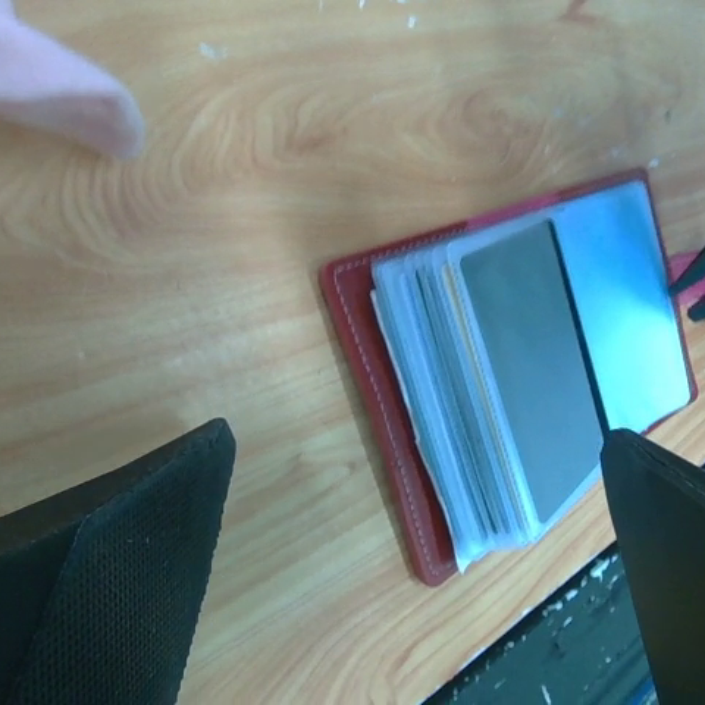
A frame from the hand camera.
1. What left-right shift would put the TCP in line with the dark grey credit card located at (529, 367)?
3.3 centimetres right
2. After going 8.2 centimetres forward, am I still short of the dark grey credit card located at (529, 367)?
no
